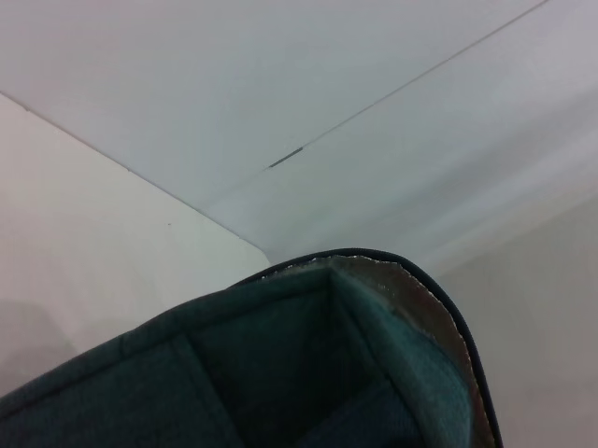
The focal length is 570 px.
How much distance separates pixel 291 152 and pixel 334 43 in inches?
6.38

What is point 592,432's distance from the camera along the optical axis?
1.46 m

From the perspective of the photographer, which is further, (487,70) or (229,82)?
(487,70)

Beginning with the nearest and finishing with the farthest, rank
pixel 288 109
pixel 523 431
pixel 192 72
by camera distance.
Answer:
pixel 192 72 → pixel 288 109 → pixel 523 431

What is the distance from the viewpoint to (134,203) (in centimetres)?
51.7

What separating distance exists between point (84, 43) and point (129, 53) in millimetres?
34

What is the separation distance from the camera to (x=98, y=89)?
43.6 cm

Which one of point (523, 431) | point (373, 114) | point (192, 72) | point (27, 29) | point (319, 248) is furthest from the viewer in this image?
point (523, 431)

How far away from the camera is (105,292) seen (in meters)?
0.40

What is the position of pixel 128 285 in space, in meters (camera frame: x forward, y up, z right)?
(0.432, -0.045, -0.124)

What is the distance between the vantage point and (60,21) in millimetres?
371

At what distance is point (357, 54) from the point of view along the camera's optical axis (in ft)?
1.74

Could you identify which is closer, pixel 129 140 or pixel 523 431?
pixel 129 140

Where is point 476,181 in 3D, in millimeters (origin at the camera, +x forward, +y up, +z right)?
(1008, 79, 324)

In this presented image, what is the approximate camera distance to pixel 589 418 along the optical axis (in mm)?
1470

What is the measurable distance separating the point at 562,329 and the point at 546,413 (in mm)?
224

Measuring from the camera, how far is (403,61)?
570mm

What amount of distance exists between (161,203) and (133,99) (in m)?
0.14

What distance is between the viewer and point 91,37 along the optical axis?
39.2 centimetres

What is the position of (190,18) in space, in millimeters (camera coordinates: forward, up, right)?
(411, 149, -74)

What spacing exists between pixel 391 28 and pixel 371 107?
11.9 centimetres

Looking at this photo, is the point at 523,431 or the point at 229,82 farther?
the point at 523,431

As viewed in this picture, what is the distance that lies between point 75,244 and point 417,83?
401 millimetres
